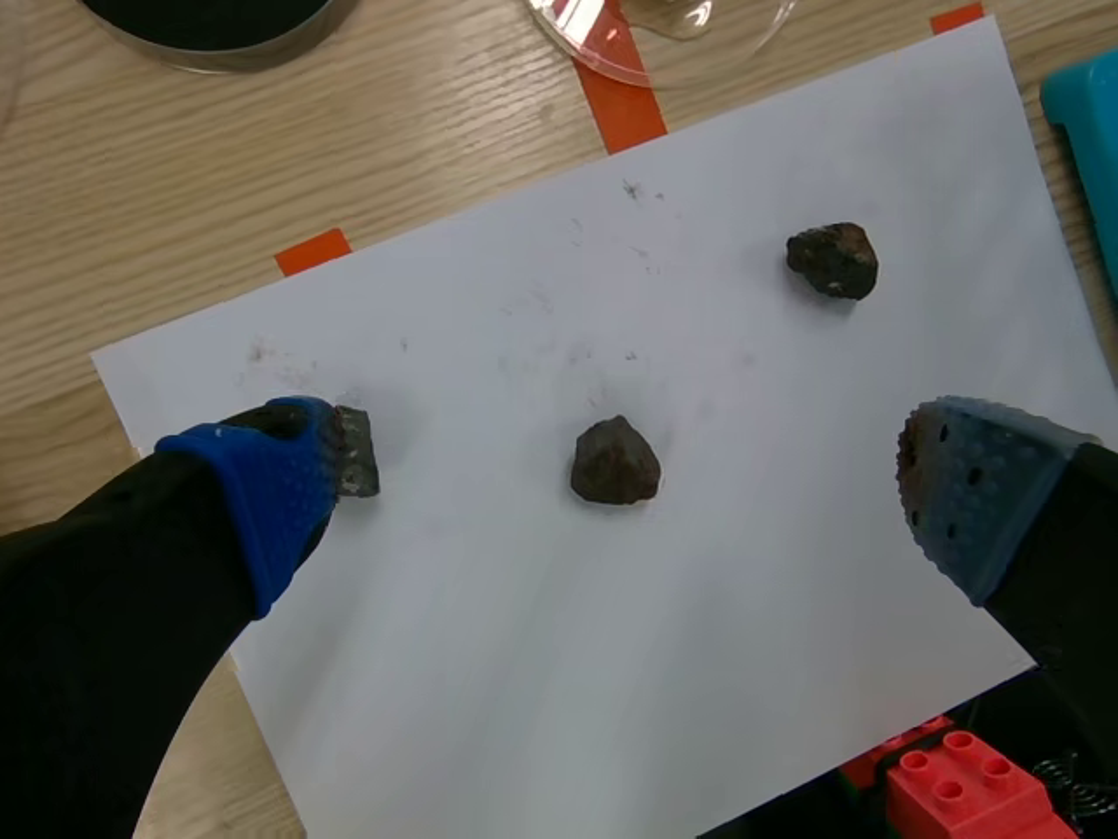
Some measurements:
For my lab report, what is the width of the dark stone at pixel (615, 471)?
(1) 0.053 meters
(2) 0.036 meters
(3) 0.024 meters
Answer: (3)
